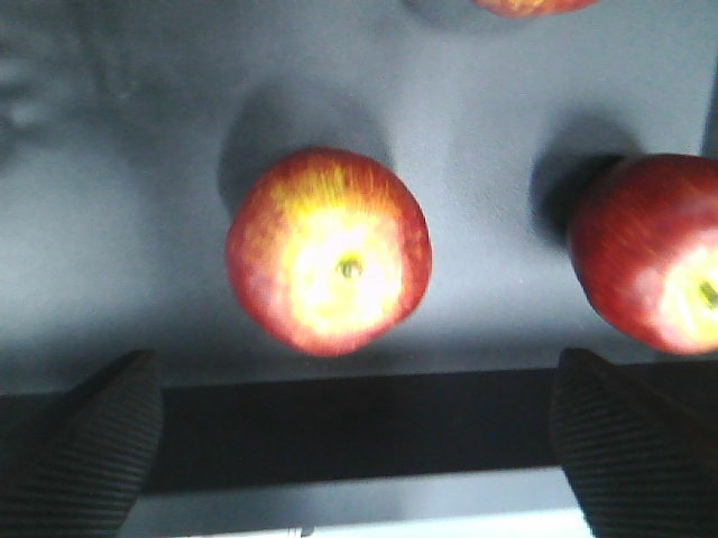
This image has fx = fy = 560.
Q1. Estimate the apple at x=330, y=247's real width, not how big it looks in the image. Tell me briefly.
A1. About 0.067m.

